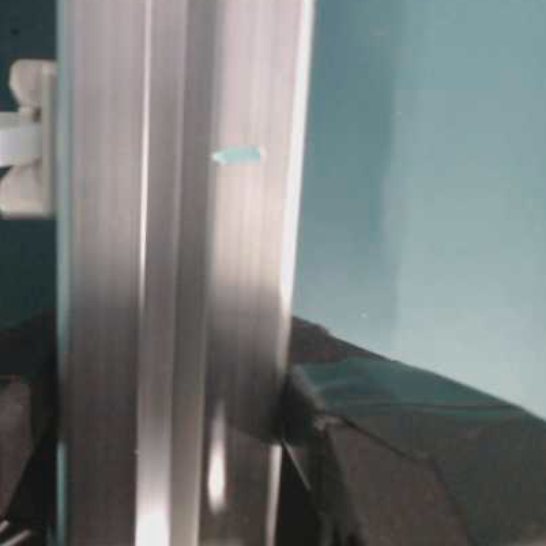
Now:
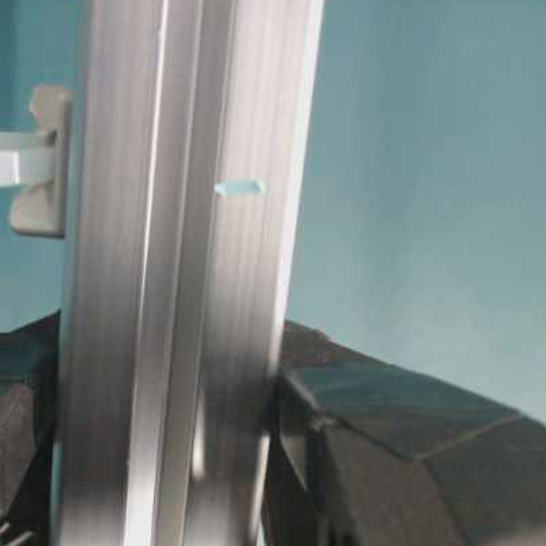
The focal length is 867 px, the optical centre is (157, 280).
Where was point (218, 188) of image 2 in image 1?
moved
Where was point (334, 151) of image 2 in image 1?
[465, 82]
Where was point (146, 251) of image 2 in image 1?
moved
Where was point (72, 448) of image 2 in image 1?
moved
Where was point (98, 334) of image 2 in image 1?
moved
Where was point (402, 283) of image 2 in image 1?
out of view
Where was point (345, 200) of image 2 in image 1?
[484, 181]
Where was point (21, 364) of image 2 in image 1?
on the gripper
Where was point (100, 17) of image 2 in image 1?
moved
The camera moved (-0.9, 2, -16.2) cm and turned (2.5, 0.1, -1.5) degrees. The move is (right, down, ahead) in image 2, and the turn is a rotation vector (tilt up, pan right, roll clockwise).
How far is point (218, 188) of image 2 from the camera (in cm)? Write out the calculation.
In image 1: it moved, so can't triangulate
Depth: about 11.5 cm
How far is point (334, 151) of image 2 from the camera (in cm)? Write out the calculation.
In image 1: (465, 82)
Lens distortion: small
Corrected for the turn = (465, 82) rotated by (-2.5, -0.1, 1.5) degrees = (465, 130)
Parallax in x = 465 - 334 = 131 px
Pixels from centre = 465 - 157 = 308 px
Depth = (focal length * move right - pixels from centre * move ahead) / parallax = (867 * (-0.9) - 308 * (-16.2)) / 131 = (-780.3 - (-4989.6)) / 131 = 4209.3 / 131 = 32.1 cm
